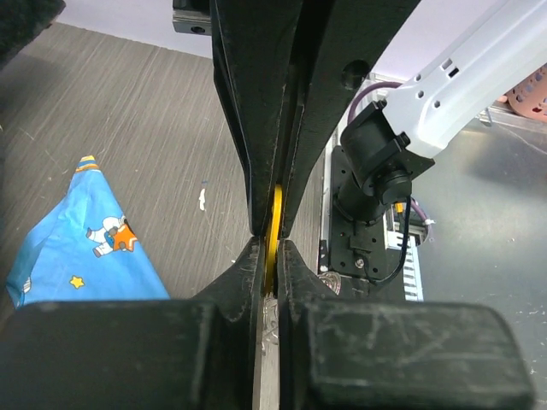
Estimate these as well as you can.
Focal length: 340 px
From the camera's viewpoint, the closer of point 478,299 and point 393,114 is point 393,114.
The segment joining point 393,114 and point 192,207 has a length of 248 mm.
The picture puts point 17,214 at a depth of 364 mm.
The camera sees point 444,248 at a depth of 441 mm.
From the viewpoint of this photo, point 319,382 is 32 mm away.
Point 385,284 and point 444,248 sit about 113 mm from each other.
